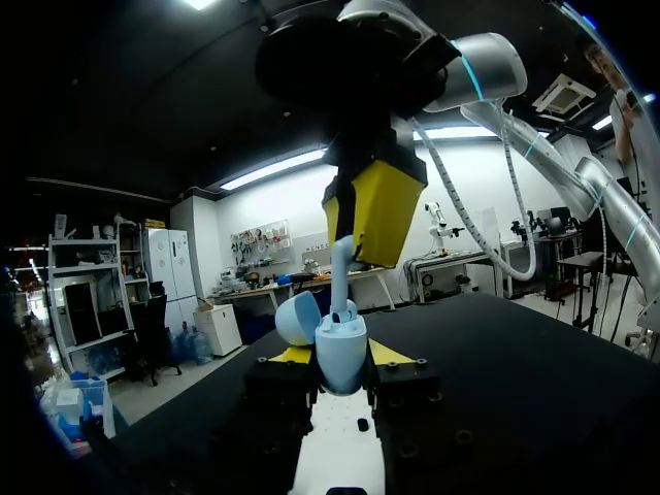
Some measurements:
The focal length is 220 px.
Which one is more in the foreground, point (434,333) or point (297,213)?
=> point (434,333)
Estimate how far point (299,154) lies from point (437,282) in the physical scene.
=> 8.7 feet
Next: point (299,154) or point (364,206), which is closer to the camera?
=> point (364,206)
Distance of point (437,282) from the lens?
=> 9.4 feet
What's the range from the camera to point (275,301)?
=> 8.9 feet
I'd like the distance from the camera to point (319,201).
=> 10.7 feet
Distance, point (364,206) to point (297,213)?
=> 11.1 feet
